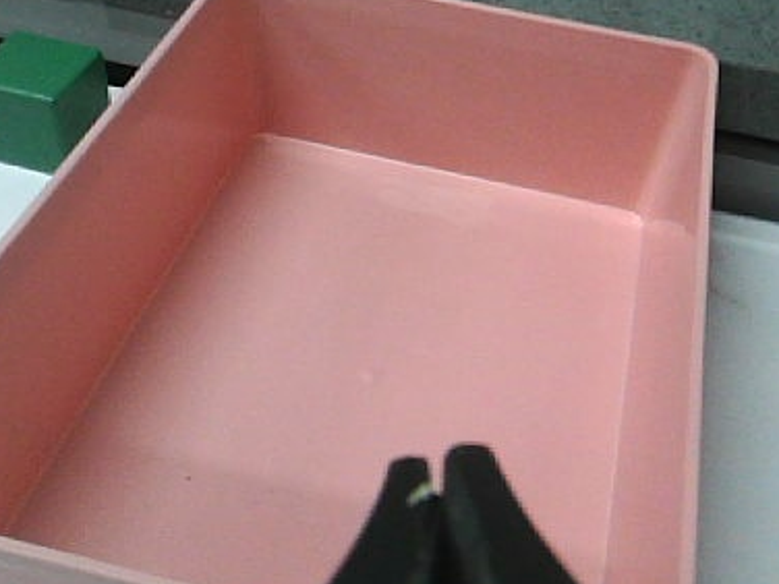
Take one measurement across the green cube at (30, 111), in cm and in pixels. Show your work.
True size ~ 6.6 cm
Edges: (18, 163), (47, 38)
Size in the image = sqrt((47 - 18)**2 + (163 - 38)**2) = 128 px
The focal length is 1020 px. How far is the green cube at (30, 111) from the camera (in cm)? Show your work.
Distance from the camera = focal length * true size / size in the image = 1020 * 6.6 / 128 = 52.6 cm
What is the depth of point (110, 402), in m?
0.420
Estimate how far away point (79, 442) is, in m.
0.404
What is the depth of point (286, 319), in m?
0.463
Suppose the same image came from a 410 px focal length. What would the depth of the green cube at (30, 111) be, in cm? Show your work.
Distance from the camera = focal length * true size / size in the image = 410 * 6.6 / 128 = 21.1 cm
